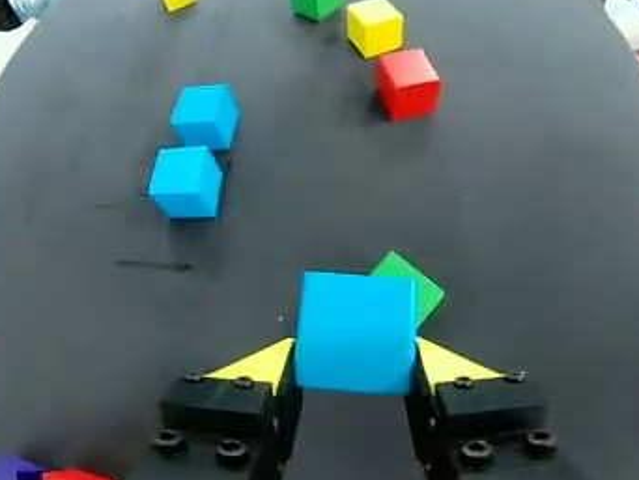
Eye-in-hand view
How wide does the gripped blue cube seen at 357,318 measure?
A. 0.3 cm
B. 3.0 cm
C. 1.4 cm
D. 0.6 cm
B. 3.0 cm
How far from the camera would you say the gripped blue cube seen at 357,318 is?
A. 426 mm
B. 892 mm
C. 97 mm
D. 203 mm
C. 97 mm
